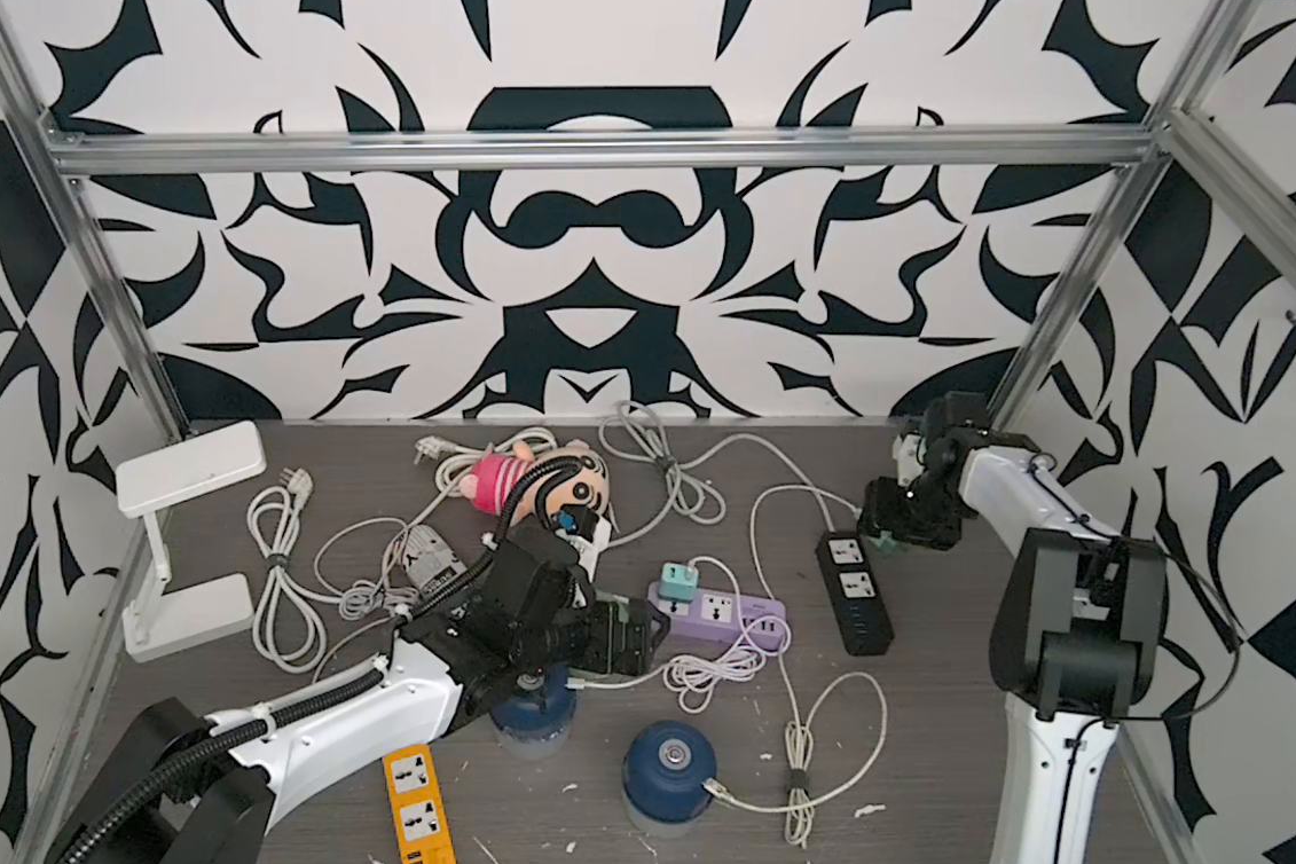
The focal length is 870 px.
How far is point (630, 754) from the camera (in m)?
0.824
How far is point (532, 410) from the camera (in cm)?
125.3
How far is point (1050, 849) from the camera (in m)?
0.646
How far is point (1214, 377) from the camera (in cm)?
87.3
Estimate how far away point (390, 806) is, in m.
0.855
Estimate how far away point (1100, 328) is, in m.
1.037
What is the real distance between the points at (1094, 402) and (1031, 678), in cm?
58.7
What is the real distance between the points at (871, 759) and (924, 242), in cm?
63.5
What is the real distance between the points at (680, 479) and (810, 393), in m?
0.267
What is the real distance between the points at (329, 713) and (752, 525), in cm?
69.5
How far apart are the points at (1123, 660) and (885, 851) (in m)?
0.339
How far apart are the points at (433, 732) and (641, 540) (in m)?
0.535
